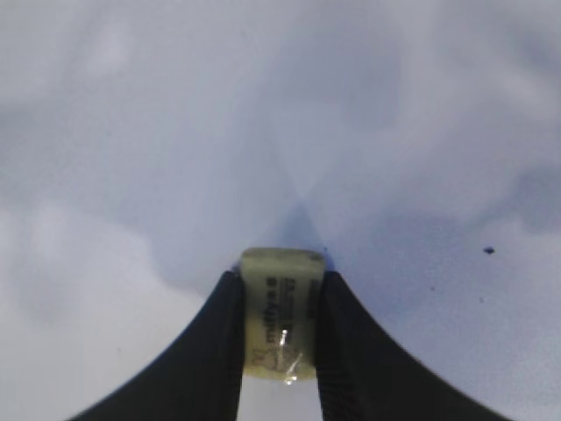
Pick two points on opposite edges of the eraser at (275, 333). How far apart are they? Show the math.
Actual span ≈ 3.4 cm
Edge pixels: (271, 379), (284, 248)
Span in pixels = √((284 - 271)² + (379 - 248)²) = 132 px
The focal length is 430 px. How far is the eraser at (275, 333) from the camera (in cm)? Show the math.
Distance from the camera = focal length × actual span / span in pixels = 430 × 3.4 / 132 = 11.1 cm
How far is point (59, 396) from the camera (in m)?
0.135
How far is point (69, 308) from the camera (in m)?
0.124
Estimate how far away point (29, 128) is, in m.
0.107
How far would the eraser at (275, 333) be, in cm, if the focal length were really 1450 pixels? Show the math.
Distance from the camera = focal length × actual span / span in pixels = 1450 × 3.4 / 132 = 37.3 cm
